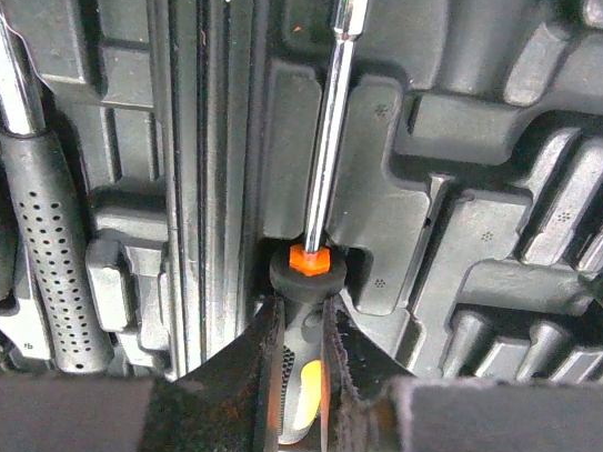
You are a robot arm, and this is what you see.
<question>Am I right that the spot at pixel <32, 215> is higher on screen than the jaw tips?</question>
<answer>yes</answer>
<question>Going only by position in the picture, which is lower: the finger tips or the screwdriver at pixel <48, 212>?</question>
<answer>the finger tips</answer>
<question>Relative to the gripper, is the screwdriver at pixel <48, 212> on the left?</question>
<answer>yes</answer>
